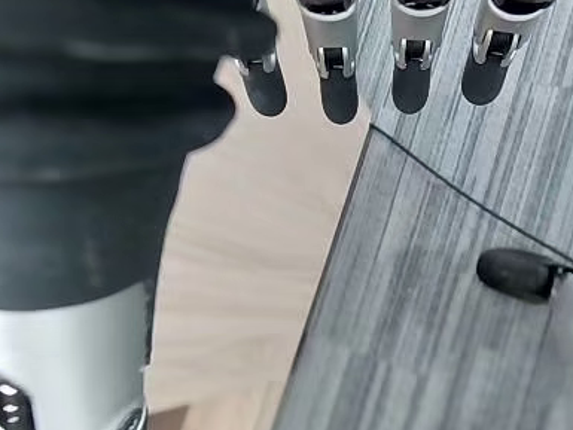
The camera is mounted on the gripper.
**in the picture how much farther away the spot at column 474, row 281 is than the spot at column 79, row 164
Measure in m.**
0.616 metres

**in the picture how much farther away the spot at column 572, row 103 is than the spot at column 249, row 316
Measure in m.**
0.109 metres

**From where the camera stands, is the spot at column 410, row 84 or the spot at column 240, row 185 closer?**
the spot at column 410, row 84

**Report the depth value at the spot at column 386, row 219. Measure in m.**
0.736 metres

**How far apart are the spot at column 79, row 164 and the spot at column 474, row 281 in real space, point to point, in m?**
0.692 metres

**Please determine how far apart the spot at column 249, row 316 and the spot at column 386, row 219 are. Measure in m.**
0.296 metres

